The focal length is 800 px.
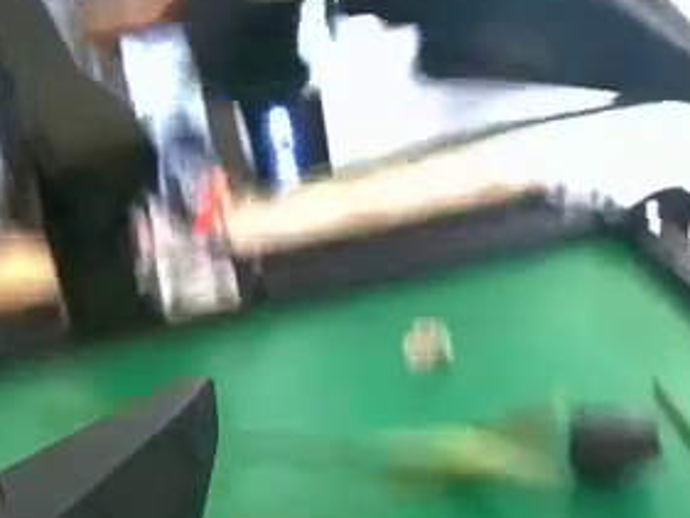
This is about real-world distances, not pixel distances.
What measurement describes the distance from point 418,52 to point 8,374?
1.318ft

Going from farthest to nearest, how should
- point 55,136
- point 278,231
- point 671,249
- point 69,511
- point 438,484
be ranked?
point 278,231 → point 671,249 → point 55,136 → point 438,484 → point 69,511

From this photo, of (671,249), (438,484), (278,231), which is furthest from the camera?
(278,231)

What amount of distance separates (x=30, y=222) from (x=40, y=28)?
0.12 meters

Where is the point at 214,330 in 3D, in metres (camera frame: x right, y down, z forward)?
(-0.085, 0.047, 0.539)

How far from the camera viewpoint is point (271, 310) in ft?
1.81

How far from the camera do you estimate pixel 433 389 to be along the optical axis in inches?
18.22

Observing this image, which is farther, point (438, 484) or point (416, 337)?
point (416, 337)

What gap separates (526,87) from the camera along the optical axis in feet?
0.70

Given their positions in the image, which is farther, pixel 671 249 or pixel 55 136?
pixel 671 249

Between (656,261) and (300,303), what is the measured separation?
24.9 cm

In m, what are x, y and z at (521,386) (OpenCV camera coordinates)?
(0.103, 0.074, 0.456)

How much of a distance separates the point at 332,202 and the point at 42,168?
0.25m

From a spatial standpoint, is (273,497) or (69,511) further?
(273,497)

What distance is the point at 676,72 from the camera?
190 millimetres

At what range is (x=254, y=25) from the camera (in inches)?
7.54

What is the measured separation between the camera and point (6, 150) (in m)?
0.48

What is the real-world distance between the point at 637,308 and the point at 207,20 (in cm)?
39.6

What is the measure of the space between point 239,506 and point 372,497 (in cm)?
6.7

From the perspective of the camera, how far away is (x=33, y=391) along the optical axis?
50.6 centimetres

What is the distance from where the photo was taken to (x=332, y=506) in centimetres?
39.5

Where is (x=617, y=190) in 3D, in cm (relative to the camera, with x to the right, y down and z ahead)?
(20.9, -5.3, 59.6)

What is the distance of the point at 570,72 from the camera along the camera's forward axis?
0.674 feet
